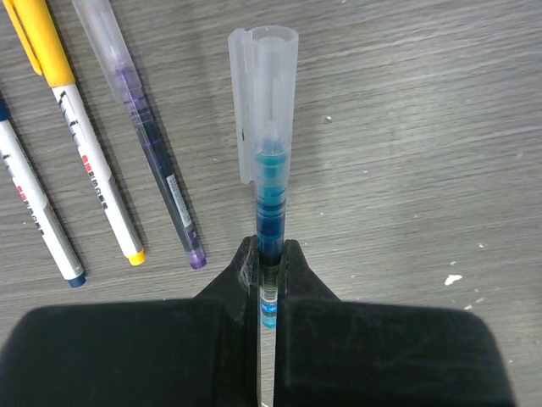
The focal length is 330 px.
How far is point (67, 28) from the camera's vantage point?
5.71 inches

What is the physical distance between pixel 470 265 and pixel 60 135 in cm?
24.3

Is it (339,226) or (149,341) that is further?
(339,226)

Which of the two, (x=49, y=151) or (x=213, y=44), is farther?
(x=49, y=151)

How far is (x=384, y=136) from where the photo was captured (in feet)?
0.547

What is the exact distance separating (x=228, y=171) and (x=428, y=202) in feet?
0.364

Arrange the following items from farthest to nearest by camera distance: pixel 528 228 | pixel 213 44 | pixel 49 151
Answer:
pixel 528 228, pixel 49 151, pixel 213 44

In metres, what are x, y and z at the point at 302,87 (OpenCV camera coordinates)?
(0.015, -0.055, 0.156)

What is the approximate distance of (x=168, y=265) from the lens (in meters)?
0.202

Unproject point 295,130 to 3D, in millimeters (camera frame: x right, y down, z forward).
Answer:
(12, -37, 165)

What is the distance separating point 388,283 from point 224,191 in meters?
0.117

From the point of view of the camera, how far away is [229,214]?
7.35 inches

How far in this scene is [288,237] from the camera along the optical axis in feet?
0.632

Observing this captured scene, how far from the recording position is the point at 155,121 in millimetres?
163

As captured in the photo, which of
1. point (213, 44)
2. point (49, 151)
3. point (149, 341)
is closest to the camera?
point (149, 341)

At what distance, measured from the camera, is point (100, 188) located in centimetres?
16.7

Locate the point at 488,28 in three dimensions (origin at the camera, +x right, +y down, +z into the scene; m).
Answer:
(0.096, -0.078, 0.145)

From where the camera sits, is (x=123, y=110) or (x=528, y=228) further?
(x=528, y=228)

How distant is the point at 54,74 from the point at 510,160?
224 millimetres

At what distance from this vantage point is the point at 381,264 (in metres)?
0.202

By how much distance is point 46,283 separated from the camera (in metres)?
0.208

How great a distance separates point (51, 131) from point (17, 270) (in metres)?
0.098

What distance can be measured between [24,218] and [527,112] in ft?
0.895
